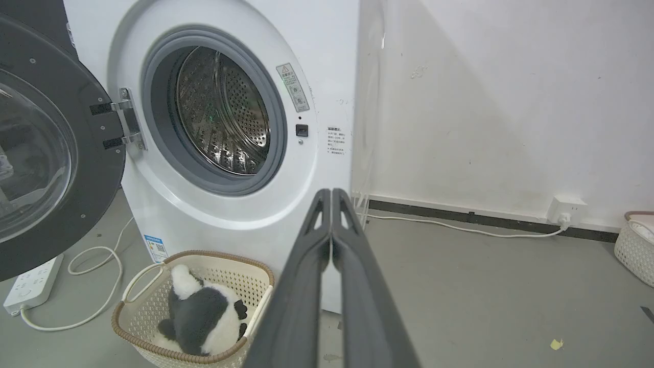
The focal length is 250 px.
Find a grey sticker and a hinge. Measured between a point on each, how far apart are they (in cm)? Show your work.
Grey sticker: pixel (284, 69), depth ≈ 41.5 cm
Hinge: pixel (123, 106), depth ≈ 53.4 cm
Difference across the image ≈ 37.3 cm
Depth difference = 53.4 - 41.5 = 11.9 cm
Straight-line distance = √(difference across the image² + depth difference²) = √(37.3² + 11.9²) = 39.2 cm
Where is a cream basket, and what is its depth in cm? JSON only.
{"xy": [235, 271], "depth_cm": 63.3}
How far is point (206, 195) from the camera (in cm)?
59.6
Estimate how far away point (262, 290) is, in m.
0.619
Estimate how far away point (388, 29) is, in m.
0.780
